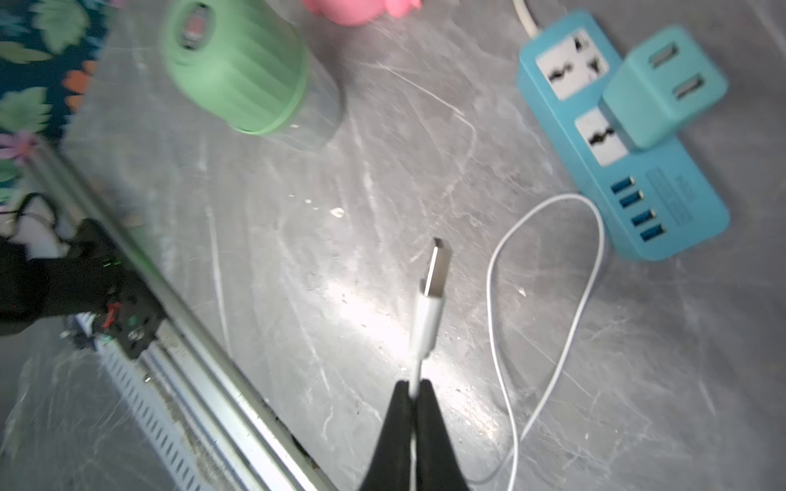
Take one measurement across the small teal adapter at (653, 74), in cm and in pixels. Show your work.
True span ≈ 4.2 cm
Edge pixels: (634, 48), (687, 121)
Span in pixels = √((687 − 634)² + (121 − 48)²) = 90 px
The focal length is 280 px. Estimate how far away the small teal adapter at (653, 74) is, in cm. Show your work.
Distance = focal length × true span ÷ span in pixels = 280 × 4.2 ÷ 90 = 13.1 cm
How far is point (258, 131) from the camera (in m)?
0.221
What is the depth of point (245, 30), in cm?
17.5
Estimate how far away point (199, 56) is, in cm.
17.0
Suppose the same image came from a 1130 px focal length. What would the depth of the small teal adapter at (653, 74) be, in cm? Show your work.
Distance = focal length × true span ÷ span in pixels = 1130 × 4.2 ÷ 90 = 52.7 cm
